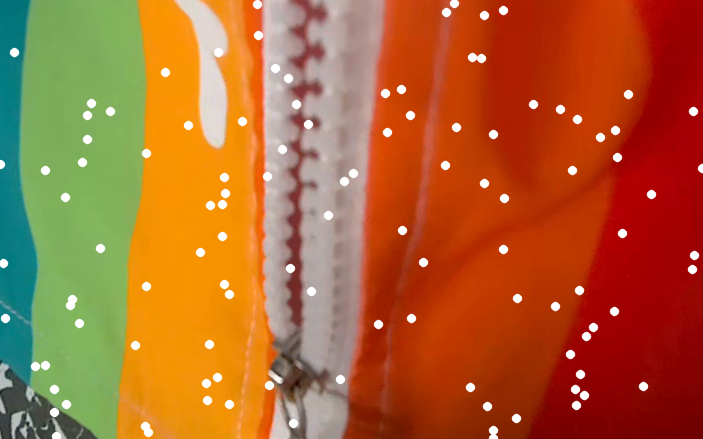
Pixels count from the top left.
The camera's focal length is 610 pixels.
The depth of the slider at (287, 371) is 95 millimetres.
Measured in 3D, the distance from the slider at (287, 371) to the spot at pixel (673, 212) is 56 millimetres.
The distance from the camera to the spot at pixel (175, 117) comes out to 103 millimetres.
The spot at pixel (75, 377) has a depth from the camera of 151 millimetres.
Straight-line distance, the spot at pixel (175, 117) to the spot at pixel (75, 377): 81 millimetres.
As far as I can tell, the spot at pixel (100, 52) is 108 millimetres from the camera.
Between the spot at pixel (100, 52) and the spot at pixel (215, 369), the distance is 60 millimetres.
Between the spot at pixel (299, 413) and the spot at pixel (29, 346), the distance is 99 millimetres.
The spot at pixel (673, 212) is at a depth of 70 millimetres.
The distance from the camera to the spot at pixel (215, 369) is 117 millimetres.
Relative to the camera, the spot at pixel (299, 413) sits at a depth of 97 millimetres.
